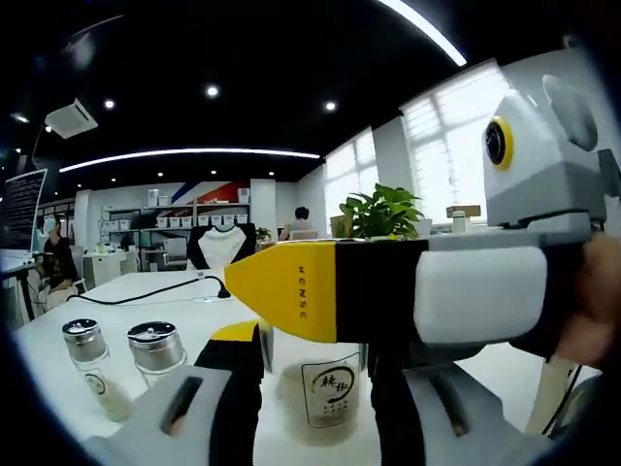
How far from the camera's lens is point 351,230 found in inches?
36.87

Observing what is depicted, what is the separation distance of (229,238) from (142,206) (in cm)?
484.7

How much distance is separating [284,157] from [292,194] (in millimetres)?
1134

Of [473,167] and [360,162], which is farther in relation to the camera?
[360,162]

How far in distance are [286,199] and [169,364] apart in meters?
5.64

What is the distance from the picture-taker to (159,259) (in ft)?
12.50

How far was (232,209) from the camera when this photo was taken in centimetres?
487.5

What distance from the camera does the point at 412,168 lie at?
2.38 m

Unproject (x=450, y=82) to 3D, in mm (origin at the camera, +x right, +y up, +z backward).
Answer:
(1660, 1845, -1585)

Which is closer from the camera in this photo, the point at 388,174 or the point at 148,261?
the point at 388,174

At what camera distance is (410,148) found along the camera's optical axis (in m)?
2.39

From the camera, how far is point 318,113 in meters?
3.08

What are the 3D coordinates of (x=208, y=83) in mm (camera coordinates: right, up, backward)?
(-1447, 1975, -1889)

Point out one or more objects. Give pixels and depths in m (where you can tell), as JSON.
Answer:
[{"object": "white table", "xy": [176, 303], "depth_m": 0.398}, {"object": "black cable", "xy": [147, 295]}, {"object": "clear glass seasoning bottle", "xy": [328, 388]}]

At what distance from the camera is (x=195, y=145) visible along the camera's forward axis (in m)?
3.46

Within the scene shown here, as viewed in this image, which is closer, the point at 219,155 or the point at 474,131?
the point at 474,131

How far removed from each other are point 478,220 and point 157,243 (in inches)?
242.61

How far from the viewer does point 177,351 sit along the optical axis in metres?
0.10
